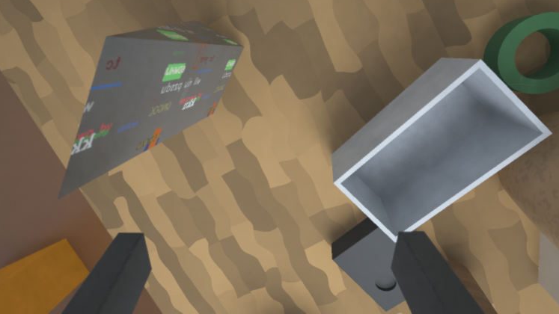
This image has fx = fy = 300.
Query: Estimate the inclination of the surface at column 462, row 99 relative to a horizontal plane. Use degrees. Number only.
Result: 0
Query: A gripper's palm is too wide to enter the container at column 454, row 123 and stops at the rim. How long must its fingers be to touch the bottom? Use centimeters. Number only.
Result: 5.5
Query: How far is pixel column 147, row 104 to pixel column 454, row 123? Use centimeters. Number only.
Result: 21.7
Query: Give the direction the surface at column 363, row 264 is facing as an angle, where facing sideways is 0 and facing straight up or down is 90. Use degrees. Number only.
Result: 90
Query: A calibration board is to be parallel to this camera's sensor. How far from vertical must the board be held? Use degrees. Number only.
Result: 69
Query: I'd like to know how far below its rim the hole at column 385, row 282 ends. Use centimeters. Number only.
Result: 0.3
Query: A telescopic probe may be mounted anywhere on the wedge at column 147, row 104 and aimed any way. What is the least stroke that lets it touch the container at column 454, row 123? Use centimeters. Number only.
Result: 10.7
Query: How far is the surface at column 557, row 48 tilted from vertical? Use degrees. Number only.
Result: 0
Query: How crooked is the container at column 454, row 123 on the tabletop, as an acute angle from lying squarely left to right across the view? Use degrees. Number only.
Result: 46
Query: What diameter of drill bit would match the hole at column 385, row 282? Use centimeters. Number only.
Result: 1.7
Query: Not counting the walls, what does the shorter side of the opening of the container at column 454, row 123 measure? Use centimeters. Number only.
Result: 5.3
